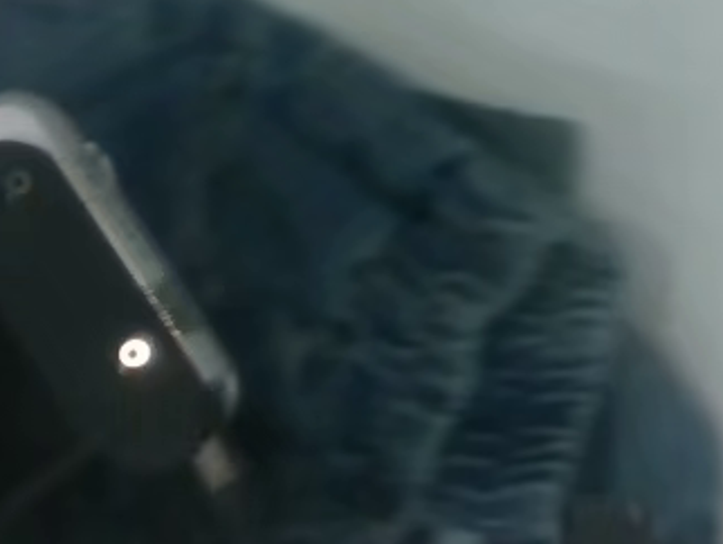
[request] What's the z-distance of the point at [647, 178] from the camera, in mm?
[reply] It's about 417 millimetres away.
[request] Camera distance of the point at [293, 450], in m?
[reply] Looks like 0.387 metres.
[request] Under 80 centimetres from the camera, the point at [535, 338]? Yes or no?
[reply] Yes
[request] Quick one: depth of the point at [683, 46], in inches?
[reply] 16.5 inches or so.
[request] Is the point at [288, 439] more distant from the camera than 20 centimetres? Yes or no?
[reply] Yes
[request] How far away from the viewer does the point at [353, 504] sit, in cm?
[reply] Roughly 38.3 centimetres.
